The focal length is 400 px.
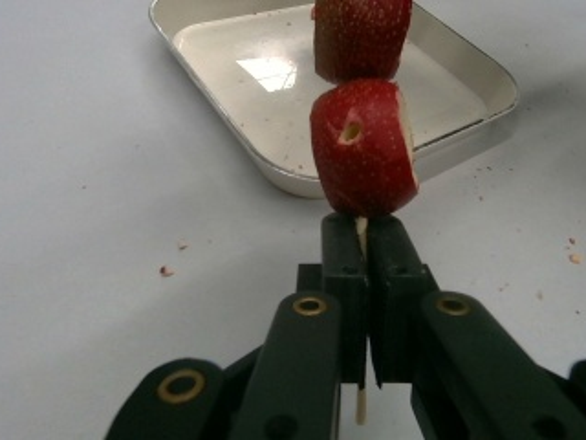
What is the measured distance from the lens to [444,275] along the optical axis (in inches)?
5.73

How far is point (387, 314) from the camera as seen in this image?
7.2 cm

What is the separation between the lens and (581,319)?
140mm

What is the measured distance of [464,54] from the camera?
21.7cm

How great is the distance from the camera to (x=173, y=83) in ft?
0.638

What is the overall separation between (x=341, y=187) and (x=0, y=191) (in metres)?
0.129

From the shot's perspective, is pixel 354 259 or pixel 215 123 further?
pixel 215 123

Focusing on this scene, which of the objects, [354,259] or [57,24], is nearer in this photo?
[354,259]

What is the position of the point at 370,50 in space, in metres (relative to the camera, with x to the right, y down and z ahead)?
(0.017, -0.038, 0.087)

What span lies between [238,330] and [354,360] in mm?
58

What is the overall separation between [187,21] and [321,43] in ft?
0.511

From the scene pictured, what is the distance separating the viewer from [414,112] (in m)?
0.198

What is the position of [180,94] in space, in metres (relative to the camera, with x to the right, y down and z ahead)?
(-0.053, -0.059, 0.190)

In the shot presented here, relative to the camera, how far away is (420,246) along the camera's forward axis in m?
0.152

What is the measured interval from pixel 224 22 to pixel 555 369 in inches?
8.96

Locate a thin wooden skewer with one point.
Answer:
(359, 404)

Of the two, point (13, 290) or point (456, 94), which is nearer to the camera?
point (13, 290)

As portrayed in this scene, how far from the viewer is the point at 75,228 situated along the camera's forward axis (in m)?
0.142
